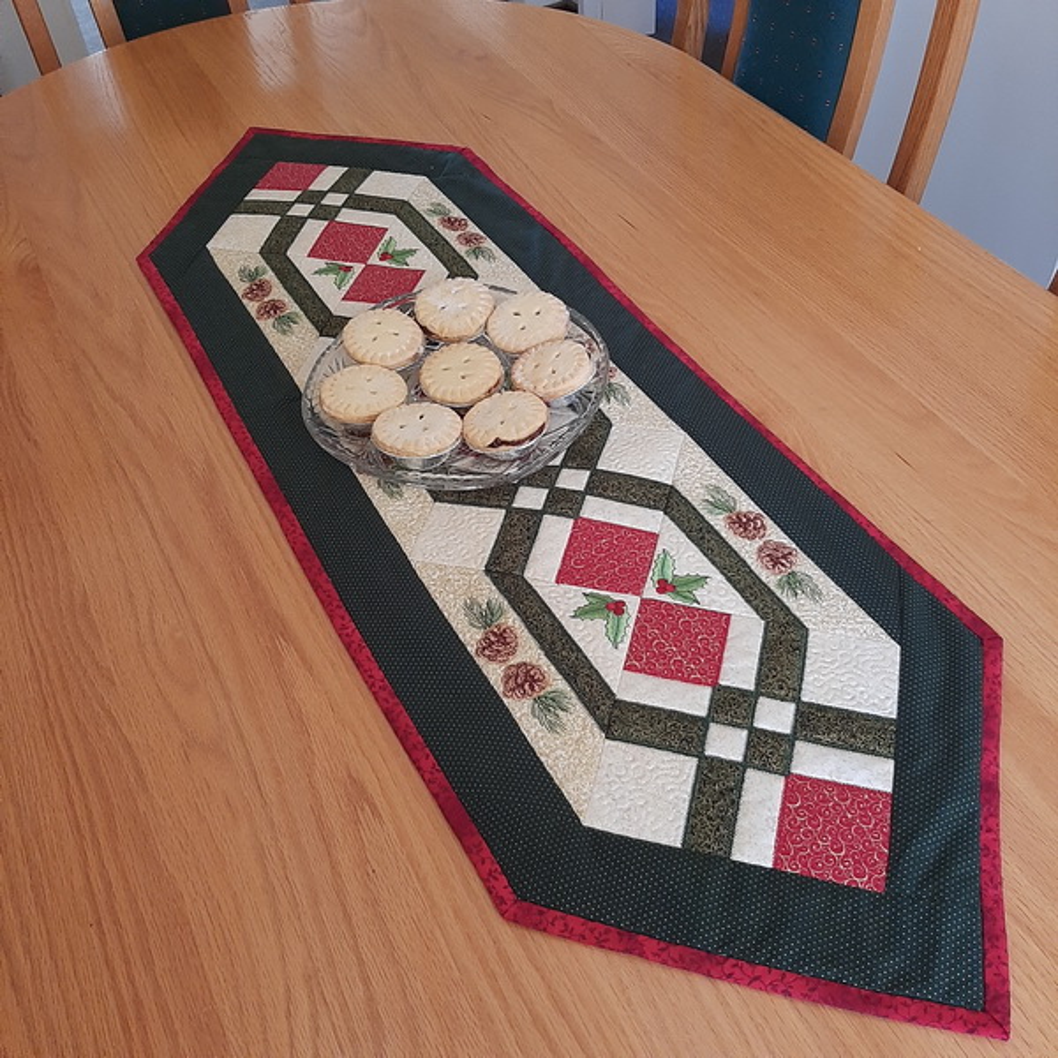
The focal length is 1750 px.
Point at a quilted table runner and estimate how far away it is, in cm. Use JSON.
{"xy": [621, 618], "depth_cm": 130.7}
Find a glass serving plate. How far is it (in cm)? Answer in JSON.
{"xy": [461, 457], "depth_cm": 141.3}
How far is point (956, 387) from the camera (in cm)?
145.3
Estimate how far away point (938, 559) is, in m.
1.331
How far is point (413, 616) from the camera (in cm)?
133.5
